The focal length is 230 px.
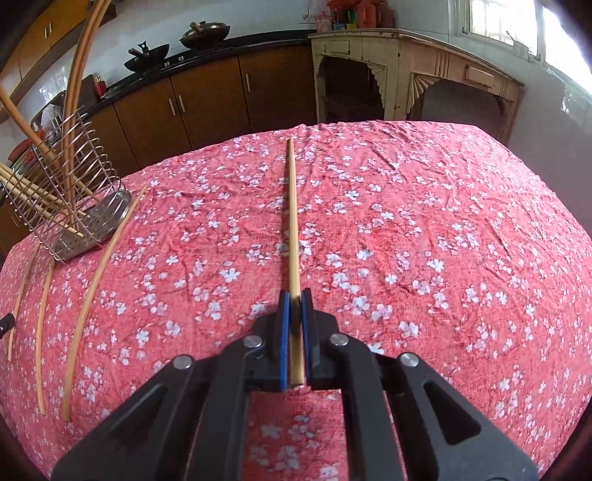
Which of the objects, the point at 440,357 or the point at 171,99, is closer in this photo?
the point at 440,357

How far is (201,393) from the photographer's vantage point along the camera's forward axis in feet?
0.201

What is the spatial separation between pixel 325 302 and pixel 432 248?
8.8 centimetres

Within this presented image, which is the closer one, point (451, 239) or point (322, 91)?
point (451, 239)

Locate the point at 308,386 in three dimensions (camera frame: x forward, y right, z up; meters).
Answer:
(0.095, 0.006, -0.071)

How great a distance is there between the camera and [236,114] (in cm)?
108.6

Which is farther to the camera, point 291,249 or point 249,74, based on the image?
point 249,74

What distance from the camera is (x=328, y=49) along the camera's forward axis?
693mm

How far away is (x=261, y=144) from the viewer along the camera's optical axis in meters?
0.254

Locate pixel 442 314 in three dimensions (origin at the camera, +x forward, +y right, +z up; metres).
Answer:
(0.110, 0.088, -0.044)

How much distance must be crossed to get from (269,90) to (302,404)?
129.9 cm

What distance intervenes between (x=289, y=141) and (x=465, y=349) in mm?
261

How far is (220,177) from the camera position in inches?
8.50

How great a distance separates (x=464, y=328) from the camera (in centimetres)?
10.1

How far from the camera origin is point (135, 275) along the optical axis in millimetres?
145

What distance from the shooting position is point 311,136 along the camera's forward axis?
0.852ft

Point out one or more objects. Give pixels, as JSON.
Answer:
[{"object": "holder", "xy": [74, 192]}]

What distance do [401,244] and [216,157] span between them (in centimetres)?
21.8
